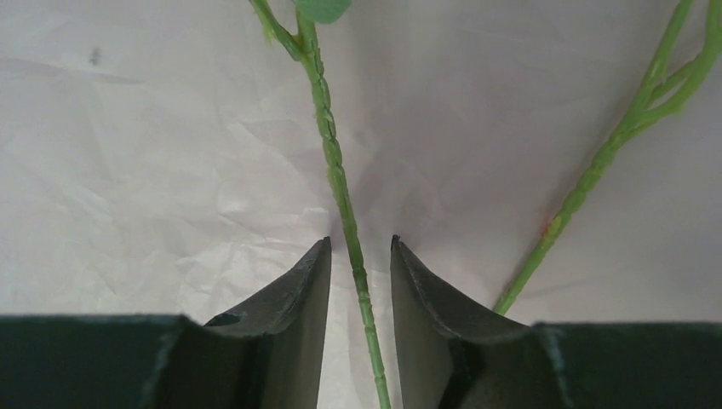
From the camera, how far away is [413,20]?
4.93 inches

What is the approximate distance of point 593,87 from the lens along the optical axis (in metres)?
0.125

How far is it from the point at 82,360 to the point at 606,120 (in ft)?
0.498

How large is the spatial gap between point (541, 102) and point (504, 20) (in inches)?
1.21

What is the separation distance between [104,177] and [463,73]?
0.503 ft

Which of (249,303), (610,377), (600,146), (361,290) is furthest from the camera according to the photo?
(361,290)

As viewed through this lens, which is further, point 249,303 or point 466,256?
point 466,256

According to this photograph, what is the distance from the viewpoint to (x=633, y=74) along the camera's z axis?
12.2 centimetres

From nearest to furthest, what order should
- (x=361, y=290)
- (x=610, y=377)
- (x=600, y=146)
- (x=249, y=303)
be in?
(x=610, y=377), (x=249, y=303), (x=600, y=146), (x=361, y=290)

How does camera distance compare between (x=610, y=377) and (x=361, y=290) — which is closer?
(x=610, y=377)

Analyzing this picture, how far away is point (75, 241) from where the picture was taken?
0.550 feet

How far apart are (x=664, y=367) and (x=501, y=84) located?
0.114 metres

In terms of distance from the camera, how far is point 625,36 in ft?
0.392

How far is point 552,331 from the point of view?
33 mm

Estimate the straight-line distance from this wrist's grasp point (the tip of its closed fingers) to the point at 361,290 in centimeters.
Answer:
2.2

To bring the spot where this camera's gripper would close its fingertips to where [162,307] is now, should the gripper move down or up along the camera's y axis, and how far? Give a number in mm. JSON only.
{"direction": "down", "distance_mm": 32}

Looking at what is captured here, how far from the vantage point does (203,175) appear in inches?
5.94

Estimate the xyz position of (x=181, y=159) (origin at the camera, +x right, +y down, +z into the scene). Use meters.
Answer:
(-0.075, -0.018, 0.150)

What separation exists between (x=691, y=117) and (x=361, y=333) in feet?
0.489

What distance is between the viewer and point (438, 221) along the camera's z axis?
0.477 ft

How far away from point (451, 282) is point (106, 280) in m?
0.159

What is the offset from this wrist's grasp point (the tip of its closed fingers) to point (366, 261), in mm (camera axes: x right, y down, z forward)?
(3, 7, 4)

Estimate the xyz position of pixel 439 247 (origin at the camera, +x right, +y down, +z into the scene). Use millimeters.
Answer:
(31, 17, 149)

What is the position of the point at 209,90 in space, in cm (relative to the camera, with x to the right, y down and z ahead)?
(-6.0, -4.4, 14.0)

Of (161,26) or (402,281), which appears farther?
(161,26)

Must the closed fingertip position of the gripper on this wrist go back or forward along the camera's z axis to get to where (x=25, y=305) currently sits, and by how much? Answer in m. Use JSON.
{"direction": "forward", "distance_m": 0.032}

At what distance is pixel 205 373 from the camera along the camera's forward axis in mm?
37
